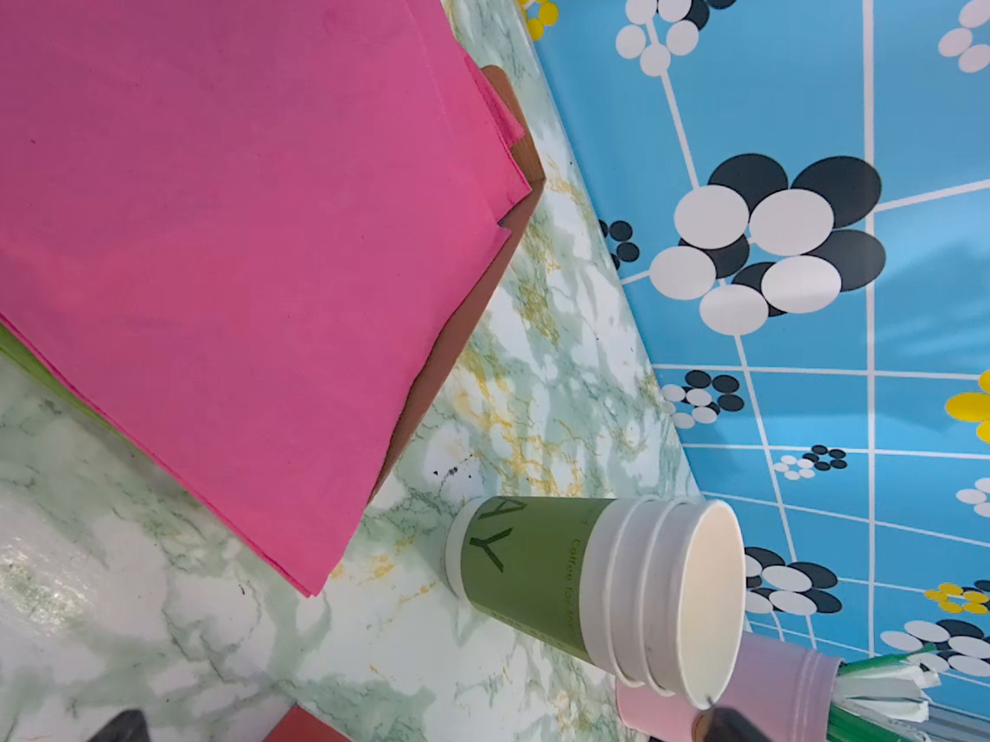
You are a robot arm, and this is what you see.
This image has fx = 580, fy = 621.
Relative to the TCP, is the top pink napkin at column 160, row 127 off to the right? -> nope
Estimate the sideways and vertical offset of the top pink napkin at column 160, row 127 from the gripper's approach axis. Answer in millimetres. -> left: 75, up: 81
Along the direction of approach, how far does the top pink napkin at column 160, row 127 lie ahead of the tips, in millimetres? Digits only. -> 125
